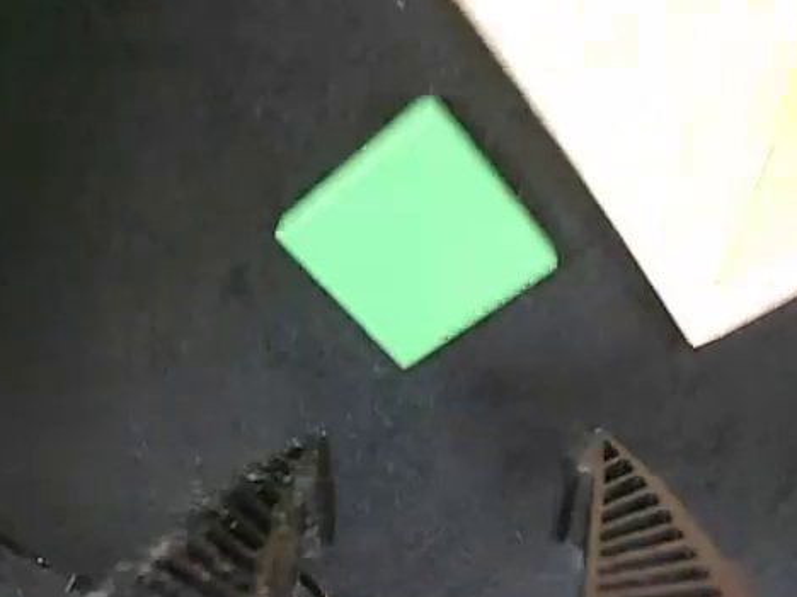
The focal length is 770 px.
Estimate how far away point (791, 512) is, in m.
0.17
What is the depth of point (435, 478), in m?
0.17
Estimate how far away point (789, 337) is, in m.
0.15
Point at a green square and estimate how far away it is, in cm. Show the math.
Position in the image: (416, 230)
Opposite edges: (349, 158), (483, 319)
Span in the image = √((483 − 349)² + (319 − 158)²) = 209 px
Real span ≈ 3.8 cm
Depth = focal length × real span / span in the image = 770 × 3.8 / 209 = 14.0 cm
